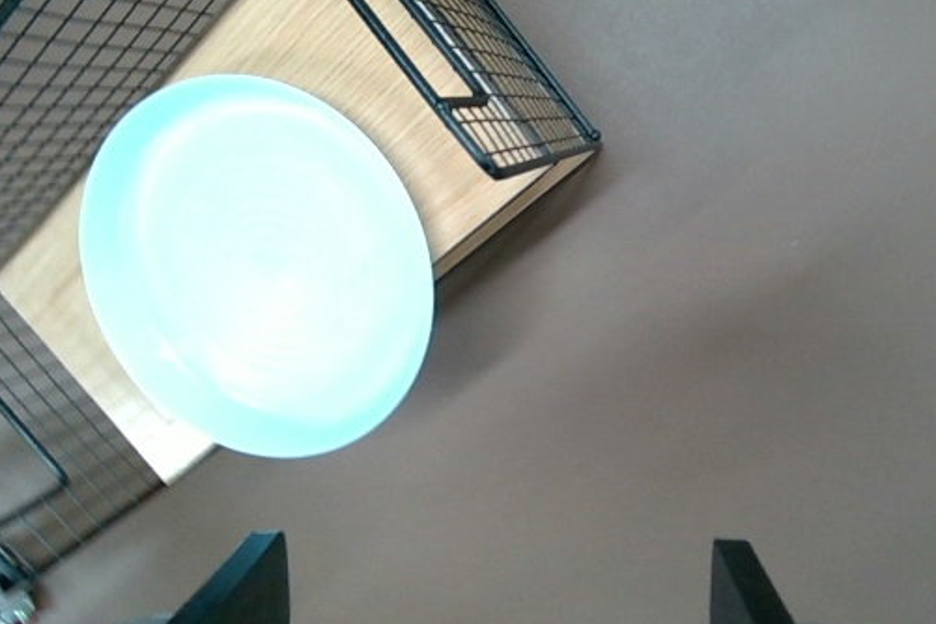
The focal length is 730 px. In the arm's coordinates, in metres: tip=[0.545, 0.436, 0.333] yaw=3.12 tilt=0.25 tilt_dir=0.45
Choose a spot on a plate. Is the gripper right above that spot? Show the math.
Plate: pixel (253, 266)
Going straight down, the gripper lands at: (646, 264)
Error right in the picture ≈ -0.182 m
Error up in the picture ≈ 0.027 m
Picture right, in the arm's axes = (cos(yaw), sin(yaw)) = (cos(3.12), sin(3.12)) = (-1.000, 0.022)
Picture up, in the arm's axes = (-sin(yaw), cos(yaw)) = (-0.022, -1.000)
Move = error right * picture right + error up * picture up = -0.182 * (-1.000, 0.022) + 0.027 * (-0.022, -1.000) = (0.181, -0.031) m
New position = tip + move = (0.545, 0.436) + (0.181, -0.031) = (0.726, 0.405) m
Length of the move = sqrt(0.181^2 + (-0.031)^2) = 0.184 m
Lined up (within 0.02 m)? 0.184 >= 0.02, so no
